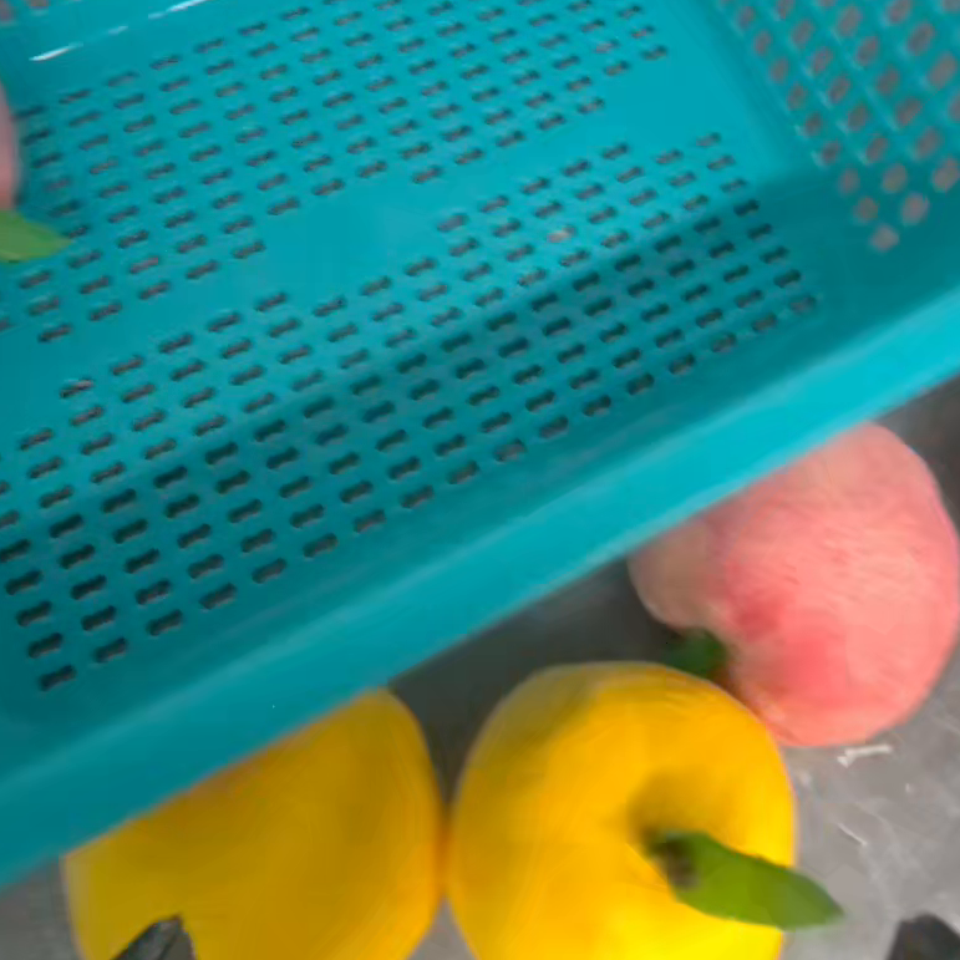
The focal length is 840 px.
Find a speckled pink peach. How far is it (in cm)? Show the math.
Pixel: (816, 570)
Endpoints: (729, 658), (955, 531)
Apparent size = sqrt((955 - 729)^2 + (658 - 531)^2) = 259 px
Real size: about 5.8 cm
Distance from the camera = focal length * real size / apparent size = 840 * 5.8 / 259 = 18.8 cm
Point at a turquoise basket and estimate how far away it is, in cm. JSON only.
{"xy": [592, 92], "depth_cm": 28.4}
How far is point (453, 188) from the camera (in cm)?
27.1
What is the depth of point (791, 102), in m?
0.27
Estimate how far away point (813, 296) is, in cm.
27.0
